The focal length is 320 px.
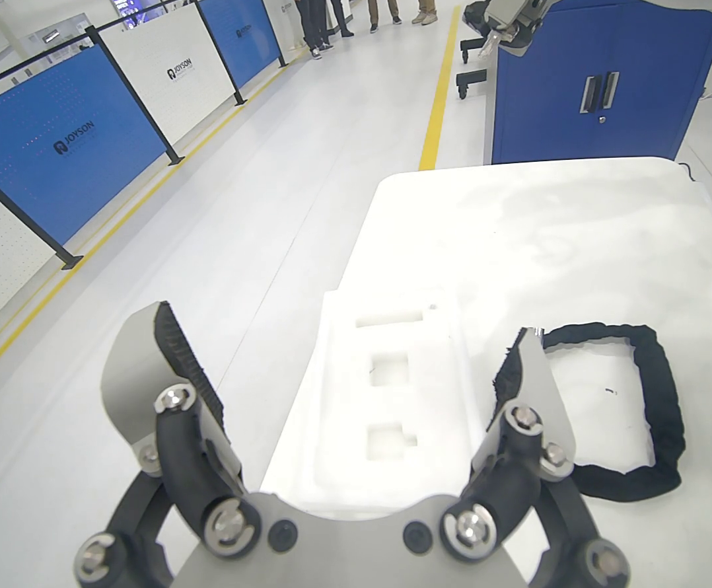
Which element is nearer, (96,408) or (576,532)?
(576,532)

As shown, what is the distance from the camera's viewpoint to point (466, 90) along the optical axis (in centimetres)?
246.4

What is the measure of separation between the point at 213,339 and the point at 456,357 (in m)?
1.341

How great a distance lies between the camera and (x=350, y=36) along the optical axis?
5057 millimetres

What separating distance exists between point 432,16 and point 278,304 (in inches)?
192.31

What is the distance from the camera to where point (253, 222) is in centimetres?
205.0

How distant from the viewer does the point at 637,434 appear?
0.312 metres

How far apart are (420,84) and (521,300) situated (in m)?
3.098

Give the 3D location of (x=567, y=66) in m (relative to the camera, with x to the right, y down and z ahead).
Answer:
(0.647, -0.699, 0.960)

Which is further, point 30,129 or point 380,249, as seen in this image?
point 30,129

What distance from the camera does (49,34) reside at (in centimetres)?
304.3

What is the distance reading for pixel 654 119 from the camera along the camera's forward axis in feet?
3.284

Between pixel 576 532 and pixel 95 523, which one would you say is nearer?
pixel 576 532

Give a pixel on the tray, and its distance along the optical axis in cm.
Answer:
[386, 384], 39.5 cm

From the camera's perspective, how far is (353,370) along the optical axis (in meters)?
0.412

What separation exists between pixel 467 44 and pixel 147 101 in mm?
3044

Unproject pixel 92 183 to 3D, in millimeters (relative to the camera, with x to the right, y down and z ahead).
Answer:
(-2121, -892, 2479)

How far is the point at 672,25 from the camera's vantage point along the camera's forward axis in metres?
0.812
